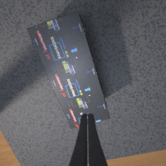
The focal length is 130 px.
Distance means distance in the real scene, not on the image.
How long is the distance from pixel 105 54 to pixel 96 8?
9.9 cm

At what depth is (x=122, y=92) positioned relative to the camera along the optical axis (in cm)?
32.8

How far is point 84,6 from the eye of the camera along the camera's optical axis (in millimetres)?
264

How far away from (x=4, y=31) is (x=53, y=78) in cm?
17.2

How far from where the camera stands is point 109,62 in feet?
0.99

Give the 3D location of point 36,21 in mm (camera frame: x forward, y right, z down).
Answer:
(278, -100, -132)

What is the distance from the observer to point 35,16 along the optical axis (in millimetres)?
275

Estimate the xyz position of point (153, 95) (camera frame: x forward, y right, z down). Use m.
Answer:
(0.327, 0.192, 0.035)

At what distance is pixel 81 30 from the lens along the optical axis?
0.20 metres

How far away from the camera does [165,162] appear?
5.243 feet

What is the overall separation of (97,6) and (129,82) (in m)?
0.19

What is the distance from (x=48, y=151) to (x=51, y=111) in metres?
0.15

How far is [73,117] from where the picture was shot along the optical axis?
0.833ft

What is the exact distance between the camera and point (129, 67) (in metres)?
0.30

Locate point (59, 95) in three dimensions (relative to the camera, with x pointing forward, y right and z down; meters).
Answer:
(0.238, -0.043, 0.024)

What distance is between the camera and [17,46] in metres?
0.30
